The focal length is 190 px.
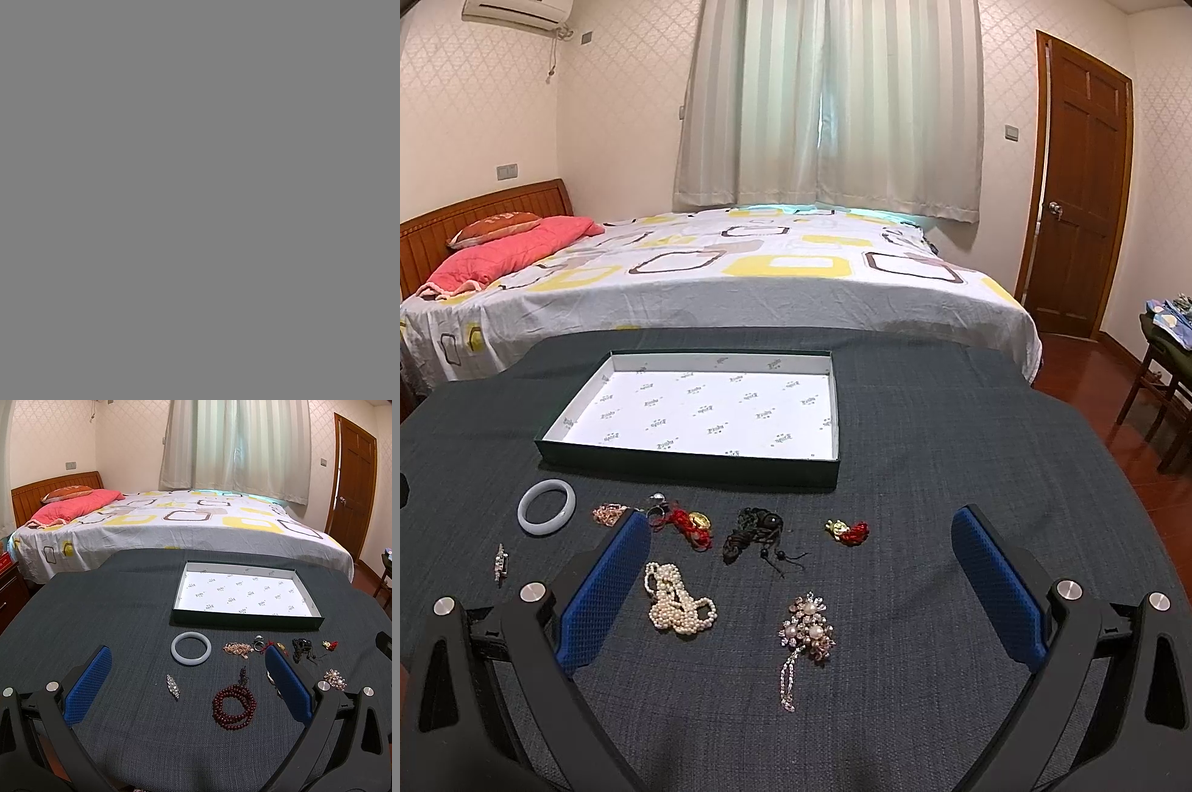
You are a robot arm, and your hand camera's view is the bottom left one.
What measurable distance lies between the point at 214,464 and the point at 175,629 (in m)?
1.889

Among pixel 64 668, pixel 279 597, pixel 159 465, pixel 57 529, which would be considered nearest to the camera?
pixel 64 668

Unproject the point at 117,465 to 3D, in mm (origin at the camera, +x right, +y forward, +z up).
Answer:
(-931, 1688, 1572)

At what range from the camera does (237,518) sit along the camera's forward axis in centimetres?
80.2

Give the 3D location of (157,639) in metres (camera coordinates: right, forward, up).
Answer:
(-0.069, 0.329, -0.080)

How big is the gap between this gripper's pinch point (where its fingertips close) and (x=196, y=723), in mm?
161

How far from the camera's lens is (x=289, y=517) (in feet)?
3.608

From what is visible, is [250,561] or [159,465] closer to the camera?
[250,561]

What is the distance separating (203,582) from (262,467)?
1.784m

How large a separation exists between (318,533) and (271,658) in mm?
956

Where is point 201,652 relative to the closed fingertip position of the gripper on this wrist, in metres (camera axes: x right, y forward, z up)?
(0.016, 0.180, -0.064)

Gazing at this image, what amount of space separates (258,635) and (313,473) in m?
2.230

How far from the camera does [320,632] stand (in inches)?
13.41

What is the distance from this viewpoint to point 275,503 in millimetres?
1709

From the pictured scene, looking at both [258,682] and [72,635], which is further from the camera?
[72,635]

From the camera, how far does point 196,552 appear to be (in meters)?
0.669

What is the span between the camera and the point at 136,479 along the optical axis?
179.7 cm

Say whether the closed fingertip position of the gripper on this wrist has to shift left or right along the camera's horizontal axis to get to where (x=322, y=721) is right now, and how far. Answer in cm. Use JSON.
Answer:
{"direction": "right", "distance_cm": 5.3}

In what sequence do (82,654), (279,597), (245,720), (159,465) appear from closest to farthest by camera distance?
1. (245,720)
2. (82,654)
3. (279,597)
4. (159,465)

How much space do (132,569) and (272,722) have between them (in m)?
0.531

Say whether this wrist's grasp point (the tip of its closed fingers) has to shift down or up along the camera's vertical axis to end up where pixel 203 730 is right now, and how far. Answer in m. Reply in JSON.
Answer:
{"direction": "down", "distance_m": 0.146}

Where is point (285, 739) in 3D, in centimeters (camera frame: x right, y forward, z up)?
(12.8, 17.9, -20.0)

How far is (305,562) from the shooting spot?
657mm

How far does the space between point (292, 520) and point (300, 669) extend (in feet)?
3.828

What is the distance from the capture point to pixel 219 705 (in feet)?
0.744

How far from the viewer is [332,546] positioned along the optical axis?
2.057 ft

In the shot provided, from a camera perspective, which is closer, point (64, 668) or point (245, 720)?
point (245, 720)
